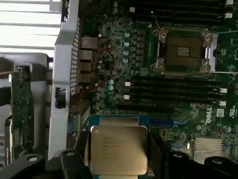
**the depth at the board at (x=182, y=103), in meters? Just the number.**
0.351

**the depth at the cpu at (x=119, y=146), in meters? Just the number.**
0.135

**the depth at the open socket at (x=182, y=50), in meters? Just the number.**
0.342

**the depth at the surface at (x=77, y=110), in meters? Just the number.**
0.249

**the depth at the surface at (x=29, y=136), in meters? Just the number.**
0.336

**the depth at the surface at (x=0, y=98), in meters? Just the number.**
0.323

